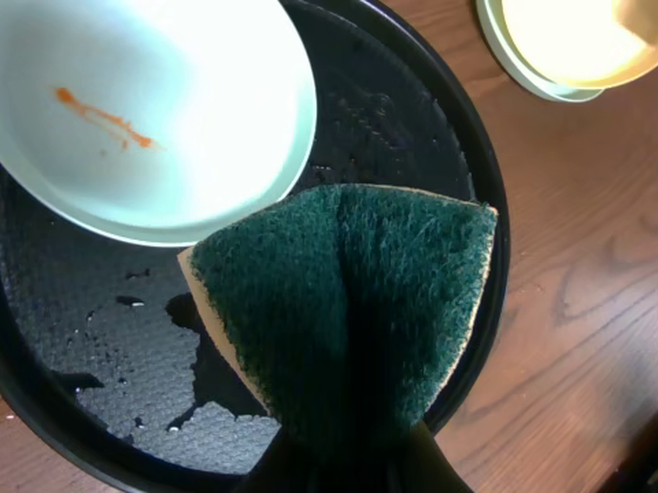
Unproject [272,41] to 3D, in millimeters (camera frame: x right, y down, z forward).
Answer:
(-37, -133, 290)

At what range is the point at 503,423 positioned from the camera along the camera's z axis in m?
0.361

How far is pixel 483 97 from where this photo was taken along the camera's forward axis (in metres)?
0.395

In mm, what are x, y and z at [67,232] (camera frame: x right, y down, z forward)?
(-146, -8, 255)

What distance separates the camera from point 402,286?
79 millimetres

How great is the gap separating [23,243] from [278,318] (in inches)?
9.03

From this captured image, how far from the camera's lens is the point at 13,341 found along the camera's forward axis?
23.5cm

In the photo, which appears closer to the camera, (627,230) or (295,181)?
(295,181)

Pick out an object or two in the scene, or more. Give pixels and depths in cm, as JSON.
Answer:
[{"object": "dark green scouring sponge", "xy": [348, 295], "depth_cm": 8.2}, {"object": "pale blue plate", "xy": [136, 117], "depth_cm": 26.2}, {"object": "round black tray", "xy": [47, 343], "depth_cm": 24.5}]

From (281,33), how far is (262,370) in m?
0.267

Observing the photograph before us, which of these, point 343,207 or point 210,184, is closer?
point 343,207

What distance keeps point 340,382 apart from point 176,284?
0.220 metres

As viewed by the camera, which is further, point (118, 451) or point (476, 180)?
point (476, 180)

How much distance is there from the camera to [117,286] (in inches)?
10.30

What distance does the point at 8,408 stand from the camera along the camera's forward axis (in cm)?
23.8

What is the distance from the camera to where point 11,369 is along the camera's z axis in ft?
0.749

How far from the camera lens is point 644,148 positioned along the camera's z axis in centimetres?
48.2

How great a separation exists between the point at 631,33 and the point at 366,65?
25.8 centimetres
